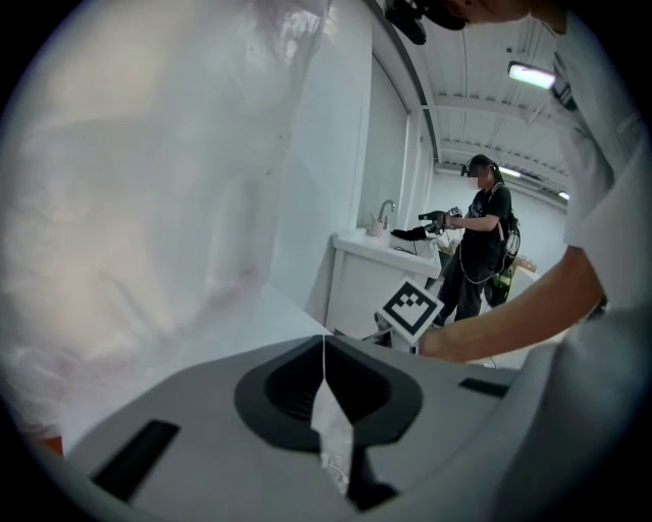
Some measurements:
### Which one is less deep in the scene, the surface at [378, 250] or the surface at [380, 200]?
The surface at [378, 250]

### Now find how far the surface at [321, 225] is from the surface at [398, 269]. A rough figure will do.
Roughly 40 centimetres

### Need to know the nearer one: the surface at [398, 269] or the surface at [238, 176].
The surface at [238, 176]

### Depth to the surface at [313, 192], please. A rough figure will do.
Roughly 60 centimetres

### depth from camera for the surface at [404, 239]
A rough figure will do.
Roughly 127 centimetres

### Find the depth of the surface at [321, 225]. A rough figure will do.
Roughly 71 centimetres

